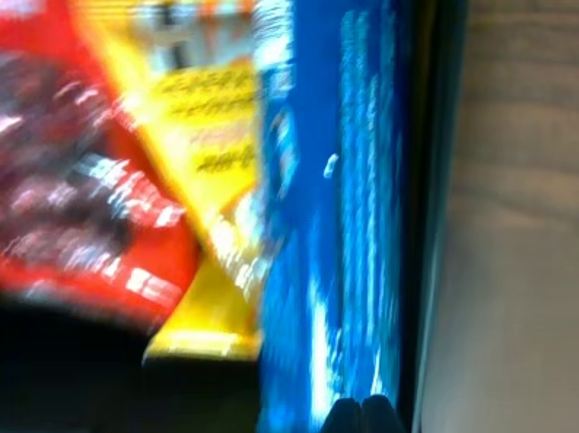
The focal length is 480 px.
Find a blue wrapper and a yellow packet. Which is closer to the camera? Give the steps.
Blue wrapper: pixel (331, 57), depth ≈ 11.4 cm
Yellow packet: pixel (172, 45), depth ≈ 13.6 cm
Comparison: 11.4 < 13.6
Answer: blue wrapper
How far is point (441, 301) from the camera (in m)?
0.223
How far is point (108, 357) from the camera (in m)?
0.206
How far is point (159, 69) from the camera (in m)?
0.137
